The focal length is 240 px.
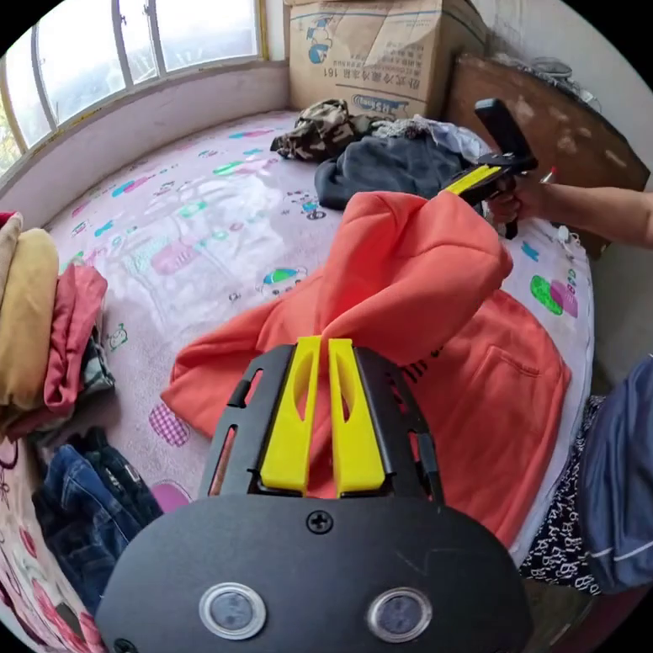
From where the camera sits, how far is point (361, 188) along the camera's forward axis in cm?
63.5

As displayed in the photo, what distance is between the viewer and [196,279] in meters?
0.494

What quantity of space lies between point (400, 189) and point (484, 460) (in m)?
0.731

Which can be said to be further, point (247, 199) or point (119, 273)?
point (247, 199)

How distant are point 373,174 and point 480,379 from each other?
667 millimetres

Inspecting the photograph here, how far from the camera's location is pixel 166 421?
1.084 ft

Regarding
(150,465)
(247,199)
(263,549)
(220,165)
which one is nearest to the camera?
(263,549)

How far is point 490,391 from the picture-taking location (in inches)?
14.53

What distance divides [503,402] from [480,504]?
187mm

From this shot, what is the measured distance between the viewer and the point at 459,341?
423mm

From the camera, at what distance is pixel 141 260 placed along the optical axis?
534 millimetres

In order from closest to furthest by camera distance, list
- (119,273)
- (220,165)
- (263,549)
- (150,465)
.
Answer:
(263,549)
(150,465)
(119,273)
(220,165)

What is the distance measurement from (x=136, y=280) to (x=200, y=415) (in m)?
0.455

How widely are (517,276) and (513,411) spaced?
1.479ft

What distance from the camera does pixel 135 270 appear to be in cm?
51.4

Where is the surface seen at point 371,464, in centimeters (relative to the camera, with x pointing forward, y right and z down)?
(6.5, 1.4, 4.2)

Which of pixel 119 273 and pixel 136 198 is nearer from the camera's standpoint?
pixel 119 273

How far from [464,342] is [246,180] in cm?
87.2

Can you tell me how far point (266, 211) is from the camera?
643mm

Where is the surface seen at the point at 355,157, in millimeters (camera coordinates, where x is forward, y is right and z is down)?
(695, 106, -576)

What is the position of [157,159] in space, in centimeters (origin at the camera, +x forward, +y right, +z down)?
(103.3, -102.6, -107.5)

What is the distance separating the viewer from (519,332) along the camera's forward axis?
1.440 ft

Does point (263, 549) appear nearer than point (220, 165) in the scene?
Yes
